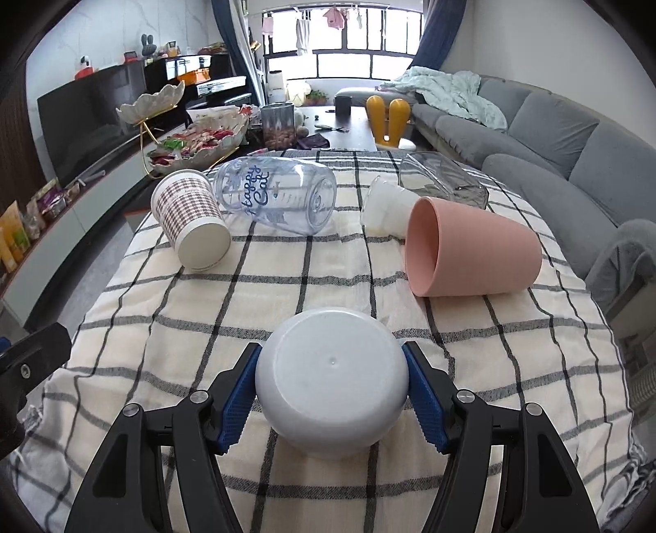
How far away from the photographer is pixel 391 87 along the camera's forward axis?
1977 millimetres

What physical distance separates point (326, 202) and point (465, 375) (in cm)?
18.3

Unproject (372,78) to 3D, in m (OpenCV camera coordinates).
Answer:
(0.706, -3.514, 3.278)

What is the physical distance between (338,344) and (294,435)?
0.127 feet

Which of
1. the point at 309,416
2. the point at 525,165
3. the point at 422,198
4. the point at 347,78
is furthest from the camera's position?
the point at 347,78

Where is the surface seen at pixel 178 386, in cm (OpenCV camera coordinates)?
(-10.3, 7.1, 13.8)

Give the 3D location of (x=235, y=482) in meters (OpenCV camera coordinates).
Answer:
(-0.054, 0.112, 0.100)

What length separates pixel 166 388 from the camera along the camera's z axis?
0.135 meters

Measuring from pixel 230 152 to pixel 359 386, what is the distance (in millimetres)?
590

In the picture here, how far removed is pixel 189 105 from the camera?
1546 mm

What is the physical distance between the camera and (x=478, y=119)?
127.6 centimetres

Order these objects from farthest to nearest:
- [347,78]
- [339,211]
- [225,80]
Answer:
[347,78] > [225,80] > [339,211]

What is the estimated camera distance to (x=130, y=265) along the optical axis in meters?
0.217

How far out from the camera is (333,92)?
3.507 metres

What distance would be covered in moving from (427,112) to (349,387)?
6.661 ft

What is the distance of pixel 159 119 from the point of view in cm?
152.5

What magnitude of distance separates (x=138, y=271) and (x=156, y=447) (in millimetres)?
225

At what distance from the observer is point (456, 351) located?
15.7 centimetres

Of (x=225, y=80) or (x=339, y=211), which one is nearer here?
(x=339, y=211)

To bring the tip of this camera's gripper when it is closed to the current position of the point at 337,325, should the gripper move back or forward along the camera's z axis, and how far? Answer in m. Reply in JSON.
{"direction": "back", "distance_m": 0.031}

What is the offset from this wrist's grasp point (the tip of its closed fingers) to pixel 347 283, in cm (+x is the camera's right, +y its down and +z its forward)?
(1.1, -3.6, 7.1)

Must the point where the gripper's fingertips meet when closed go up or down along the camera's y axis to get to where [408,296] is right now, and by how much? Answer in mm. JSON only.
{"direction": "up", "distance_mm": 25}

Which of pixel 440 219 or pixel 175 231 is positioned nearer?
pixel 440 219

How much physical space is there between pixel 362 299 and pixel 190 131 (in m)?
0.756

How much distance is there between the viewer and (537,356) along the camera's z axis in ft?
0.474

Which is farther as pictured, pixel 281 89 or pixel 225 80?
pixel 281 89

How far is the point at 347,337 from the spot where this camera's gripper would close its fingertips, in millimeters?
38
